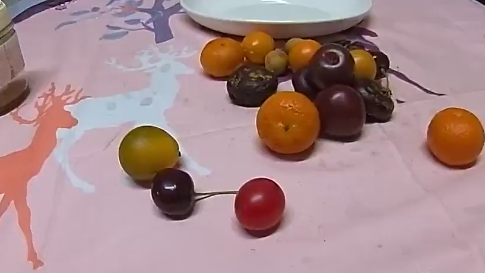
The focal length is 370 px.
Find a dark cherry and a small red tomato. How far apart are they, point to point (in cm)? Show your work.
Dark cherry: at (172, 185), depth ~ 21.7 cm
Small red tomato: at (261, 201), depth ~ 20.2 cm
Offset in the image plane ~ 5.4 cm
Depth offset = 21.7 - 20.2 = 1.5 cm
Straight-line distance = sqrt(offset in the image plane**2 + depth offset**2) = sqrt(5.4**2 + 1.5**2) = 5.6 cm
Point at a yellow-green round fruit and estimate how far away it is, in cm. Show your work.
Location: (149, 150)
Edge pixels: (121, 166), (171, 136)
Size in pixels = sqrt((171 - 121)**2 + (166 - 136)**2) = 58 px
True size ~ 3.9 cm
Distance = focal length * true size / size in pixels = 370 * 3.9 / 58 = 24.9 cm
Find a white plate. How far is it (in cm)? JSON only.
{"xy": [284, 5], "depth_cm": 48.8}
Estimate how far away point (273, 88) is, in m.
0.306
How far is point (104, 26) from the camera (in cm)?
48.2
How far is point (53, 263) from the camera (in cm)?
19.9
